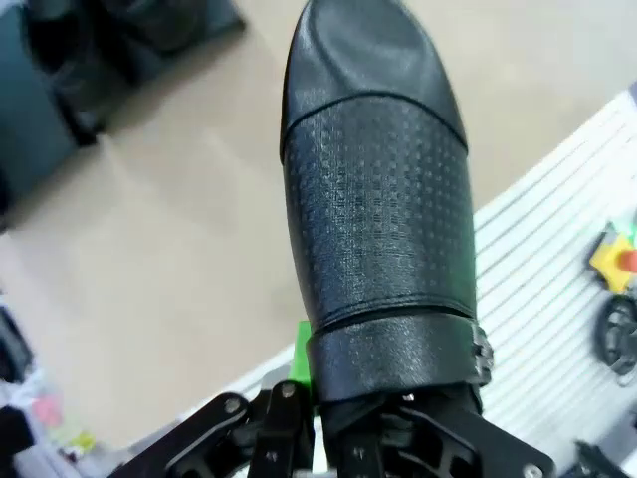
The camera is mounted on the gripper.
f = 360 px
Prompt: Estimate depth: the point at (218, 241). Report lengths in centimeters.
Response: 38.8 centimeters.

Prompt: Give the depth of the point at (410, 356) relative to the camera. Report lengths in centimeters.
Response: 9.6 centimeters.

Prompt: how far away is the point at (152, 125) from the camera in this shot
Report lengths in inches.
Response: 15.0 inches.

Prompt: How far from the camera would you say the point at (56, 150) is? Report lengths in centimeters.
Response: 31.7 centimeters.

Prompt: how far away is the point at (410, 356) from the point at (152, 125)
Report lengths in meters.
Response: 0.401 meters.

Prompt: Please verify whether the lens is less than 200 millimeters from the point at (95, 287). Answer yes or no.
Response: No.

